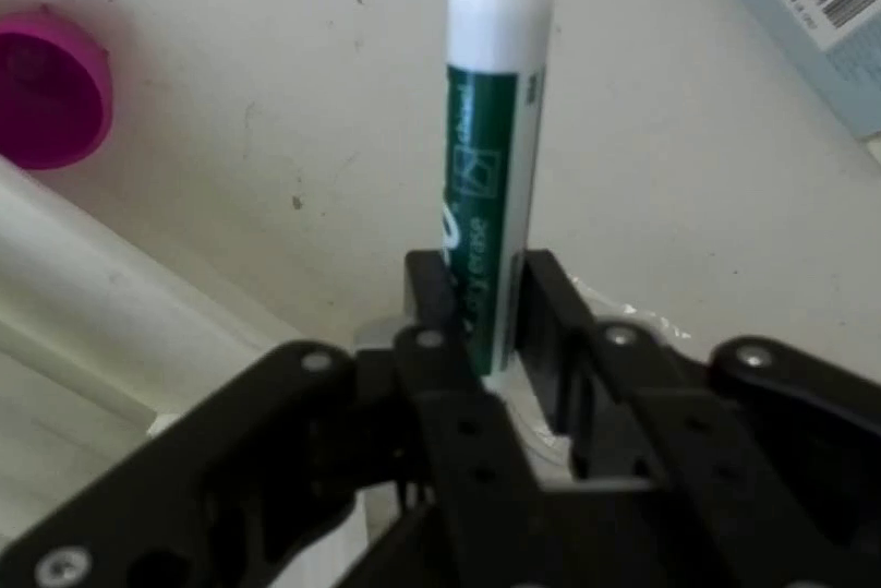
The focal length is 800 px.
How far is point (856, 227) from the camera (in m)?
0.393
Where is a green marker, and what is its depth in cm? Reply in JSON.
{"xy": [482, 184], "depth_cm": 14.7}
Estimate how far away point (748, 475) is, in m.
0.089
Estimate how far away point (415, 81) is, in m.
0.331
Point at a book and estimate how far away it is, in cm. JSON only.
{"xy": [836, 10], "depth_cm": 31.0}
